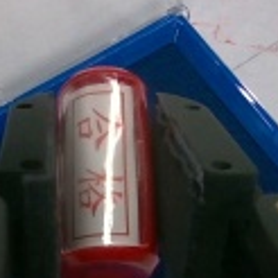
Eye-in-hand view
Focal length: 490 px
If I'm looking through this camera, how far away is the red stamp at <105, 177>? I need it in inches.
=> 4.0 in
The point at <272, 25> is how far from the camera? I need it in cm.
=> 19.5 cm
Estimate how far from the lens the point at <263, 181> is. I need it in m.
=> 0.150 m
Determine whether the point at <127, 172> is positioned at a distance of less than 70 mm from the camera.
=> no
